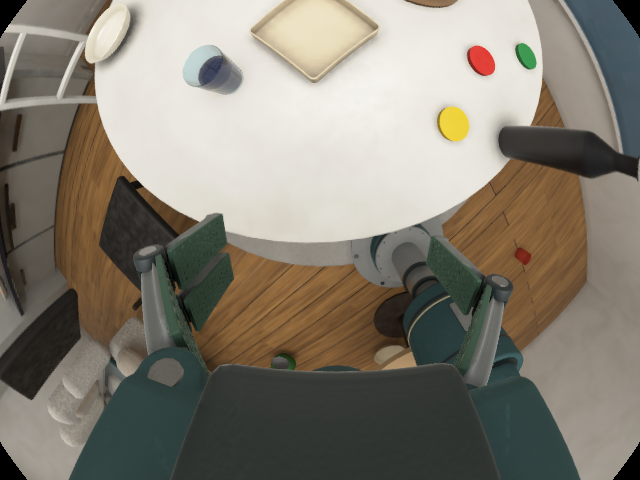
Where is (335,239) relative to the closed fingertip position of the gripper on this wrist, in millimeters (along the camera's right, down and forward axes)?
(25, -9, 289)

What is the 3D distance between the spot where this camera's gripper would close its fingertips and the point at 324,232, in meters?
0.281

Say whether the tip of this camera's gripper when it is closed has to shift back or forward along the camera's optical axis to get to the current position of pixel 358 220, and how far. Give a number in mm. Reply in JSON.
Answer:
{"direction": "forward", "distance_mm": 268}

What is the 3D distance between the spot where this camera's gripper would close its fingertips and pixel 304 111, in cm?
30.5

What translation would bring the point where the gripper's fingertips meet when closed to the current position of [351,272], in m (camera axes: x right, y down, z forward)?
(0.184, 0.189, 1.188)

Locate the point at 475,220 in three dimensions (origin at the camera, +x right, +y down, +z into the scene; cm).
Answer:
(97.6, -12.2, 119.9)

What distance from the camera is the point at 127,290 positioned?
1549 millimetres

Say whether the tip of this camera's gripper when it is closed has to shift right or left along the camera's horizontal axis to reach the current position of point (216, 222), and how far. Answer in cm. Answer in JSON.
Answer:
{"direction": "left", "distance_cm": 8.3}

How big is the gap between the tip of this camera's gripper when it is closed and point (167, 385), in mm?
147

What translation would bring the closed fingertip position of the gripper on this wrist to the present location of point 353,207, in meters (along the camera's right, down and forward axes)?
(0.058, -0.070, 0.258)

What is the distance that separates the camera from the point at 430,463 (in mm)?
11

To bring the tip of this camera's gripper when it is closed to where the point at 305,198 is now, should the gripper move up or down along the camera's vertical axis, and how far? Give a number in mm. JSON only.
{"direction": "up", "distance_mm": 87}

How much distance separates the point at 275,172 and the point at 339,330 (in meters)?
1.413

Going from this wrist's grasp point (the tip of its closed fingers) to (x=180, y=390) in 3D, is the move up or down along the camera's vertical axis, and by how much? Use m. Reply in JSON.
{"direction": "down", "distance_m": 0.026}

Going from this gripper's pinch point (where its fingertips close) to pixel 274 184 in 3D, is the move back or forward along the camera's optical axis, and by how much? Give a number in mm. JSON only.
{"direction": "forward", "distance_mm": 244}

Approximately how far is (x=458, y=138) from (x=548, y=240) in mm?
1867

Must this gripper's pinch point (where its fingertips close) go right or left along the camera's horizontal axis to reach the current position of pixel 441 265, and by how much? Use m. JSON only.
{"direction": "right", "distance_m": 0.082}

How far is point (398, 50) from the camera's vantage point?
0.304 meters

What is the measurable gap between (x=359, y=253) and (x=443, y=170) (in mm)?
892

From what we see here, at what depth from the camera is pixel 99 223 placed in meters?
1.289
